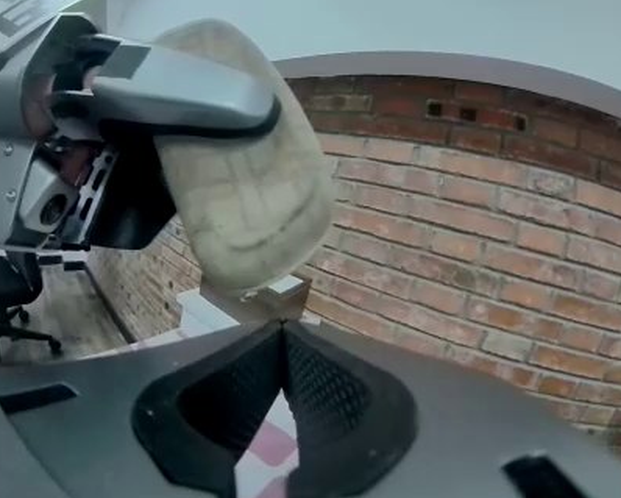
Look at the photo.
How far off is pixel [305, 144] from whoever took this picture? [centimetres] 11.4
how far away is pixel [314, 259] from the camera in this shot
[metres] 0.617
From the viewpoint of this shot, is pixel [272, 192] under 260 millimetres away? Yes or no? yes
